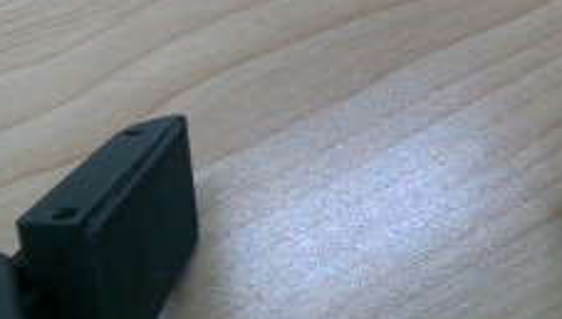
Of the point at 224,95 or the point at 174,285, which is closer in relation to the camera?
the point at 174,285

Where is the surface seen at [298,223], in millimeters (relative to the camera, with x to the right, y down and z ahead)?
(4, 13, 106)

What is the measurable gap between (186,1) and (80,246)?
81 millimetres

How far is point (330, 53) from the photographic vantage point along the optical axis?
0.123 m

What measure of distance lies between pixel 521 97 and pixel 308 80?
47mm

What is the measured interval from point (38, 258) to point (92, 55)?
7.0 centimetres

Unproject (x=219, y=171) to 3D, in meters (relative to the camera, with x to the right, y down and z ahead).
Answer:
(-0.012, 0.003, 0.113)

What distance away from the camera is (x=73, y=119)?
0.400ft

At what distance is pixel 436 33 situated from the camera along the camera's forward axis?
0.122m

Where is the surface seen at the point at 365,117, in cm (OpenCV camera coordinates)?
(1.8, -0.9, 11.5)

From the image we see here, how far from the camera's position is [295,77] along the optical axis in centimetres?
12.1

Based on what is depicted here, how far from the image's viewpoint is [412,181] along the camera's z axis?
0.352 ft

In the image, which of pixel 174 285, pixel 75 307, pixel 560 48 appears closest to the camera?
pixel 75 307

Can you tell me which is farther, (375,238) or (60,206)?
(375,238)

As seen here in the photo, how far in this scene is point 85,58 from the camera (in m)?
0.129

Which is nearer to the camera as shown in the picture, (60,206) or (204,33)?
(60,206)

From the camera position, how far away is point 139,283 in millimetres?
80

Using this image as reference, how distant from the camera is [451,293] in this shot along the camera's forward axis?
9.7 centimetres

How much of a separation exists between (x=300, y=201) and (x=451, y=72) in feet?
0.148

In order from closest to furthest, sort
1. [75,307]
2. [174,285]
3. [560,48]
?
[75,307], [174,285], [560,48]

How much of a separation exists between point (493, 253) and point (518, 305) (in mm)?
11

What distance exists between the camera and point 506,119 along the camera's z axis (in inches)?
4.36

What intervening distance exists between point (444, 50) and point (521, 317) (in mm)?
61
